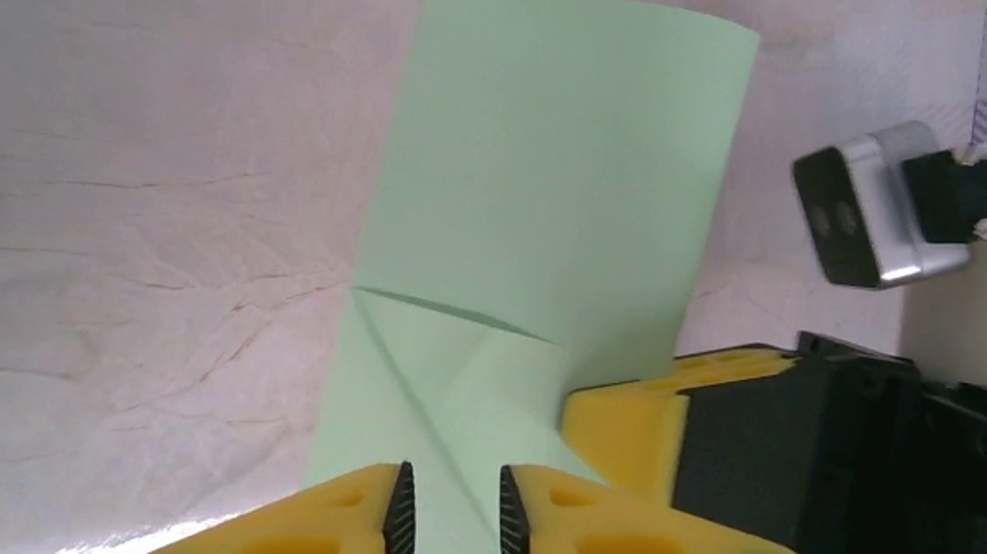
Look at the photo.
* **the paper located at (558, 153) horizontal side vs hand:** Right
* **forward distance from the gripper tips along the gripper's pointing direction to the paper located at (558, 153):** 140 mm
